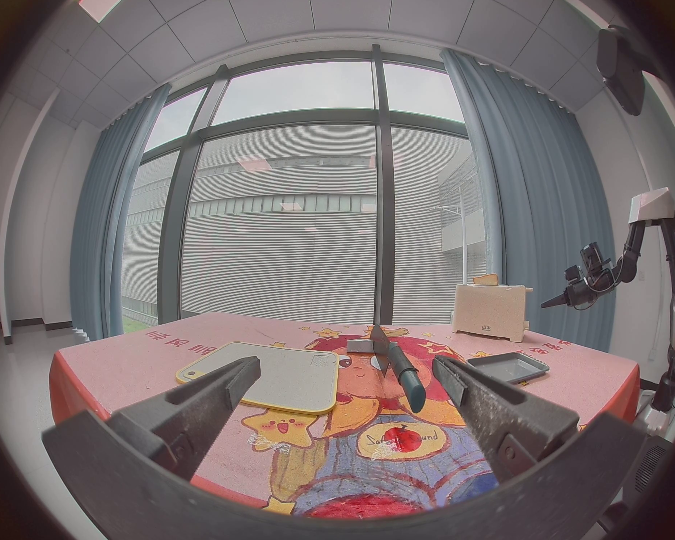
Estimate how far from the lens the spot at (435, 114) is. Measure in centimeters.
about 99.6 cm

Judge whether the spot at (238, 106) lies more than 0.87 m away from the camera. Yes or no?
yes

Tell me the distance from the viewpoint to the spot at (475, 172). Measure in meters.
about 0.969 m

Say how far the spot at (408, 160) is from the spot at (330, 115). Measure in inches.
about 23.0 in

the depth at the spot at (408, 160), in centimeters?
about 101.4 cm

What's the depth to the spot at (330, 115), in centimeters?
about 100.6 cm

